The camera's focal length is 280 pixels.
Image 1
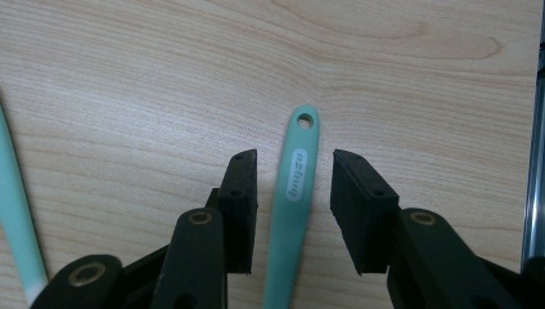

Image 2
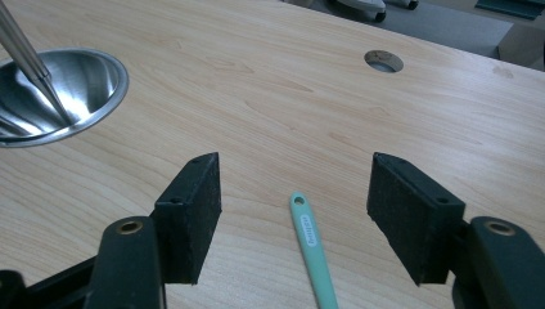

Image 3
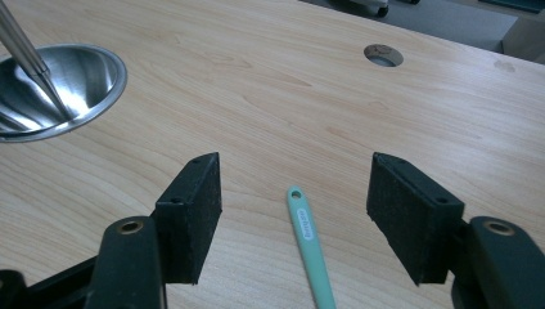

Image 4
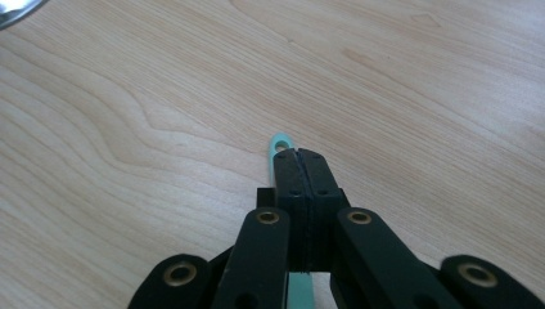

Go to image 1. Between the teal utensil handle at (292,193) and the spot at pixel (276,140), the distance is 2.8 cm.
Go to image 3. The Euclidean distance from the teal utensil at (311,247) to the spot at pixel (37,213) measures 19.5 cm.
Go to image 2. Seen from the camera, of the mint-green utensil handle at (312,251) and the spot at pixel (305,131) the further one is the spot at pixel (305,131).
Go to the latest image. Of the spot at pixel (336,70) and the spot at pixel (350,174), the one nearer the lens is the spot at pixel (350,174).
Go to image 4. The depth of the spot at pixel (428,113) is 16.4 cm.
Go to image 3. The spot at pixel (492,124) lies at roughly 28.4 cm from the camera.
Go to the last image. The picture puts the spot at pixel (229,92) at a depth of 16.7 cm.
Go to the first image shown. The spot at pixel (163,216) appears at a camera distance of 13.3 cm.
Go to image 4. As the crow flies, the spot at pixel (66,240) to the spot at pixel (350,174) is 14.2 cm.
